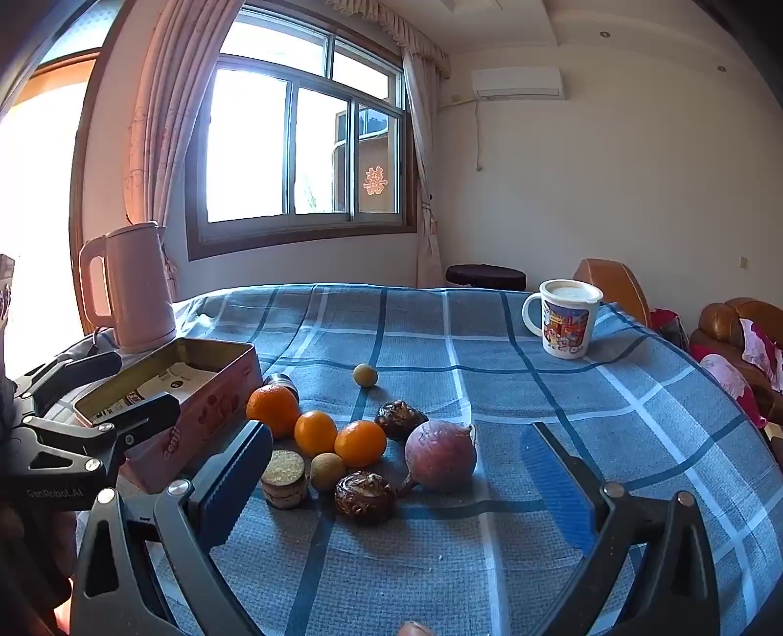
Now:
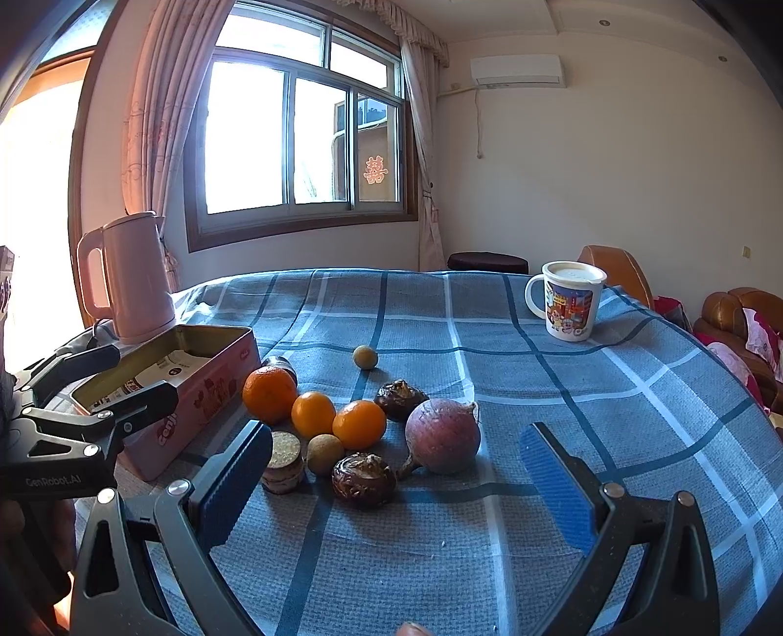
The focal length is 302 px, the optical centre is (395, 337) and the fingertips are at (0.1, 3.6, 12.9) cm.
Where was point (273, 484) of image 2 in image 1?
[277, 500]
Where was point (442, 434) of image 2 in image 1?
[440, 455]
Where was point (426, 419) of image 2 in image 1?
[425, 441]
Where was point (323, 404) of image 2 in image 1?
[325, 423]
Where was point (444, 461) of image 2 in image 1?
[442, 480]
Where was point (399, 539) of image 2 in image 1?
[399, 553]
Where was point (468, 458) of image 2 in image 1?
[465, 478]
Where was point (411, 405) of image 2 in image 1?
[410, 426]
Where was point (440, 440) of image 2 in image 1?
[438, 461]
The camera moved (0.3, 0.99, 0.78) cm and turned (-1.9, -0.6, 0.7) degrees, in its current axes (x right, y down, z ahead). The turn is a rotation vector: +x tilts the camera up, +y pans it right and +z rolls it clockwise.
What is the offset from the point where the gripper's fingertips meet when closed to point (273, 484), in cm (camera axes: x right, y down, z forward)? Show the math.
In image 1: (277, 500)
Lens distortion: too large to triangulate
Depth: about 16.5 cm
Right of the camera: about -7.8 cm
Down from the camera: about 9.5 cm
Offset = (right, down, depth) - fingertips = (-7.8, 9.5, 16.5) - (0.1, 3.6, 12.9) = (-7.9, 5.9, 3.6) cm
Between the fingers? no
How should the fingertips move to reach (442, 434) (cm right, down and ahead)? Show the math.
In image 1: (440, 455)
Lens distortion: small
Corrected for the turn = (440, 455) rotated by (1.9, 0.6, -0.7) degrees = (444, 443)
Parallax in y = 443 - 434 = 9 px, too small to triangulate
Depth: about 17.1 cm
Right of the camera: about 2.8 cm
Down from the camera: about 5.8 cm
Offset = (right, down, depth) - fingertips = (2.8, 5.8, 17.1) - (0.1, 3.6, 12.9) = (2.7, 2.2, 4.2) cm
Between the fingers? no
